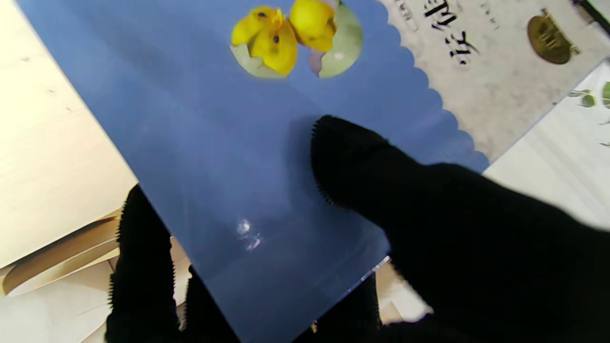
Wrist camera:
What distance separates point column 60, row 278 from the camera, in inches?
17.5 inches.
What distance separates point column 117, row 192 from the camera, in inches?
14.2 inches.
What distance separates point column 17, row 120 from the camera, in inches?
6.9 inches.
What distance separates point column 39, row 145 from the camera, in inches?
8.2 inches.
What distance separates point column 32, row 291 from the camera, in inches?
16.7 inches.
What distance separates point column 38, row 55 from the camera, in inches?
5.8 inches.
Let me know the depth of point column 76, row 242. [inches]
16.0 inches.
distance point column 32, row 291 and point column 17, row 120
[inches]
16.6 inches.
